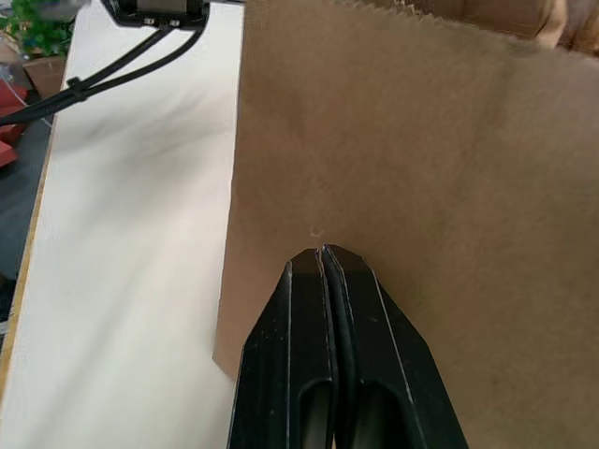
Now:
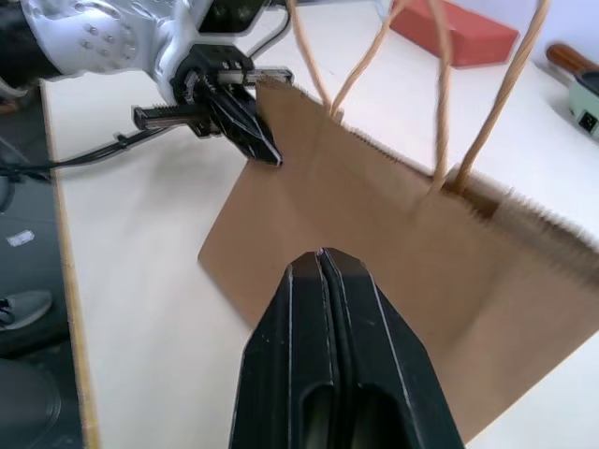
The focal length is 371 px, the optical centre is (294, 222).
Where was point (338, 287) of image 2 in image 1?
on the gripper
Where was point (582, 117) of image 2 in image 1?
out of view
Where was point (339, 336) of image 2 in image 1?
on the gripper
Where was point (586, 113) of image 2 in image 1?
out of view
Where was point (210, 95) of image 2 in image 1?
moved
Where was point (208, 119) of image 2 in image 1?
moved
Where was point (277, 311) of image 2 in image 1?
on the gripper
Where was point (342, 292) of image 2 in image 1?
on the gripper
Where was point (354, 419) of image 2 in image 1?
on the gripper
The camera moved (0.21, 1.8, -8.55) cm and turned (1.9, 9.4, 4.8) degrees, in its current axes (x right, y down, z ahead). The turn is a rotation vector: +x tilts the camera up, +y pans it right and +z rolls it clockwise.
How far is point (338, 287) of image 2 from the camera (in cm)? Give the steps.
In image 1: it moves with the camera, so can't triangulate
Depth: about 7.2 cm
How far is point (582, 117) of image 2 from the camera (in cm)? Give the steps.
In image 1: out of view, so can't triangulate
Depth: about 48.3 cm
